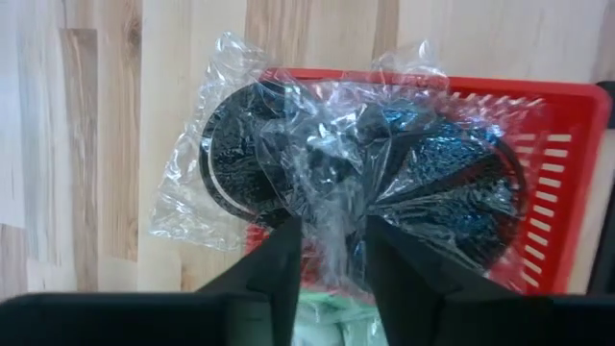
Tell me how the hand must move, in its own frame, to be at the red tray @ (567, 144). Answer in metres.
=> 0.106 metres to the right, 0.021 metres up and 0.039 metres forward
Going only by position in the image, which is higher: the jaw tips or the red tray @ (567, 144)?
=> the red tray @ (567, 144)
